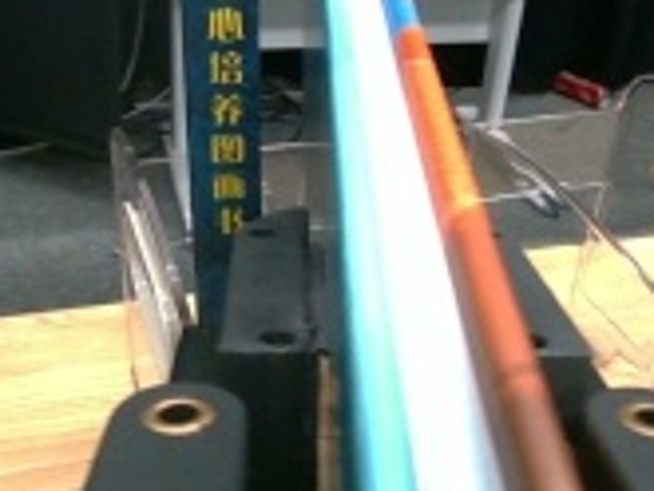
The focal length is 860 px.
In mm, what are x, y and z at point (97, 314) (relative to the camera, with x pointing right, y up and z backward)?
(-121, -36, -446)

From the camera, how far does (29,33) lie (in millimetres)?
1615

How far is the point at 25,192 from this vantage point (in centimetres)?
176.4

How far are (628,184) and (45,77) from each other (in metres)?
1.467

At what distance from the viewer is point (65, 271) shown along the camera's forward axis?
1550mm

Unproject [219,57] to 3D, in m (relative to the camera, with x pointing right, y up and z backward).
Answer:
(-0.010, 0.017, -0.078)

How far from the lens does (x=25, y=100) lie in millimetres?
1714

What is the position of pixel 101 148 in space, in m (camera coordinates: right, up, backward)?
(-0.453, 0.195, -1.699)

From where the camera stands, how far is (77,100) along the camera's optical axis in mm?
1656

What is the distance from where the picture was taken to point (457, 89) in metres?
2.326

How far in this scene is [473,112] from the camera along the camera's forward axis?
7.140ft

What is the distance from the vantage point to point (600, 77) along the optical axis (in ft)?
7.964

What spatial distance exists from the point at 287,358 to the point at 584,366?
0.026m

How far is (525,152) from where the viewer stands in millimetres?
377
